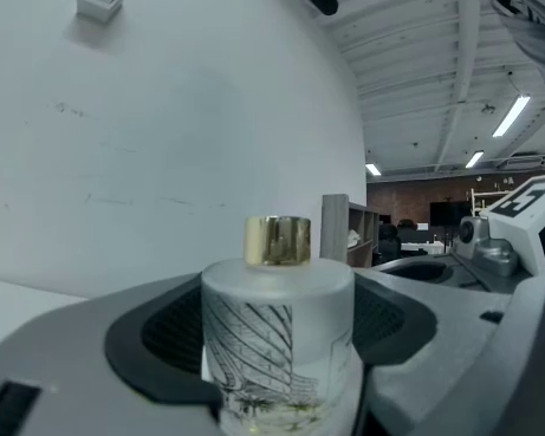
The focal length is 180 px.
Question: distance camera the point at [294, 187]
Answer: about 65.8 centimetres

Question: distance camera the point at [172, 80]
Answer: about 30.6 centimetres

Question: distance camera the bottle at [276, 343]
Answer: about 6.6 centimetres

